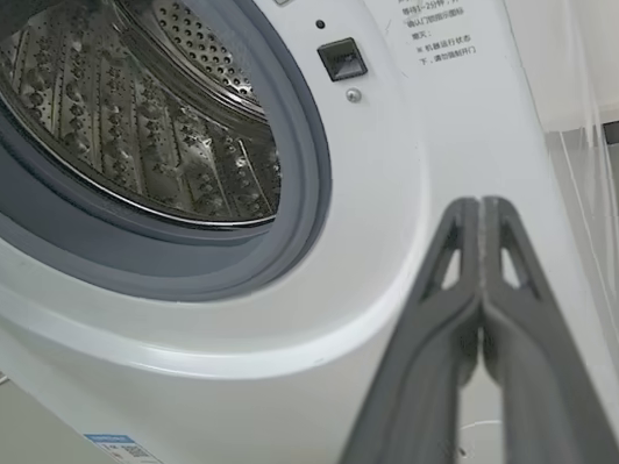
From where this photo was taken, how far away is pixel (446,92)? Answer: 28.8 centimeters.
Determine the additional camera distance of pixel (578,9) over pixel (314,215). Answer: 35.8 centimeters.
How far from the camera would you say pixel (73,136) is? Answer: 73.1 centimeters.
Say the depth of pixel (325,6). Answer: 30.1 centimeters.
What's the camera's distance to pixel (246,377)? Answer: 55.1 centimeters.
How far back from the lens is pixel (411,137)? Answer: 32.9 centimeters.
